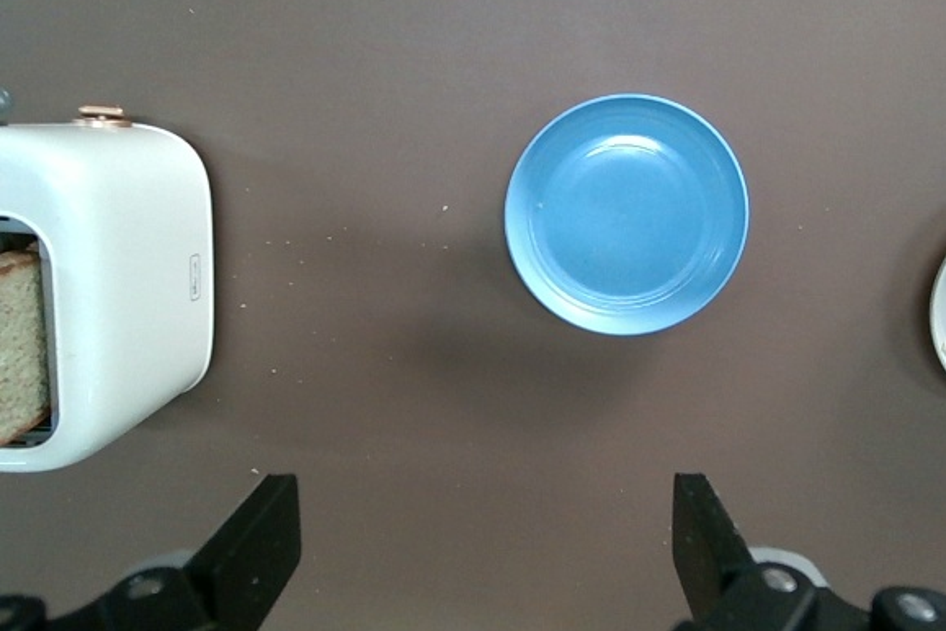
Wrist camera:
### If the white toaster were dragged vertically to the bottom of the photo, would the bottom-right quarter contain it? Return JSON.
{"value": "no"}

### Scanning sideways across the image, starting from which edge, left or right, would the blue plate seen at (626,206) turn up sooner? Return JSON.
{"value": "right"}

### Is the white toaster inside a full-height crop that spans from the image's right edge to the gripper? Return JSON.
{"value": "no"}

